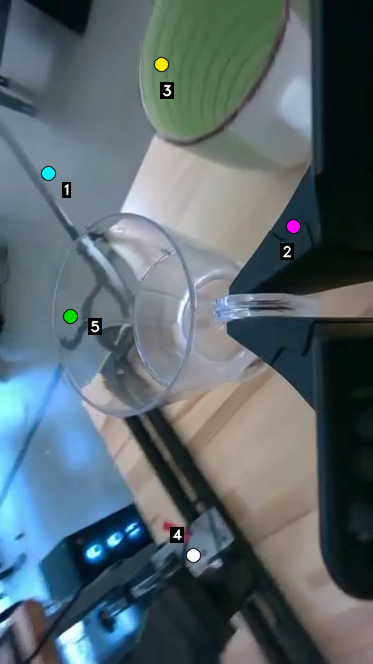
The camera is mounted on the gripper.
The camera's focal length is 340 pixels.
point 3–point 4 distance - 0.565m
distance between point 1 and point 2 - 2.814m
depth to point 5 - 0.159m
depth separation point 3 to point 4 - 0.309m
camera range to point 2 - 0.066m
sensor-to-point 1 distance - 2.425m
